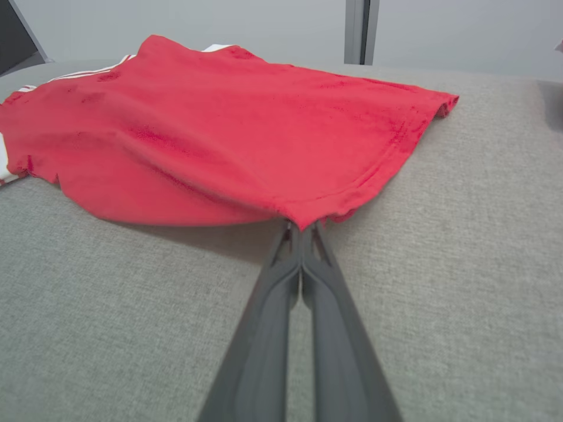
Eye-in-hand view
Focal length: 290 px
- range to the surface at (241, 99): 25.4 cm
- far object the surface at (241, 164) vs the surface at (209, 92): the surface at (209, 92)
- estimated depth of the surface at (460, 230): 15.4 cm
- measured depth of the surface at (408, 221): 16.2 cm
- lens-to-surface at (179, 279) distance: 16.0 cm
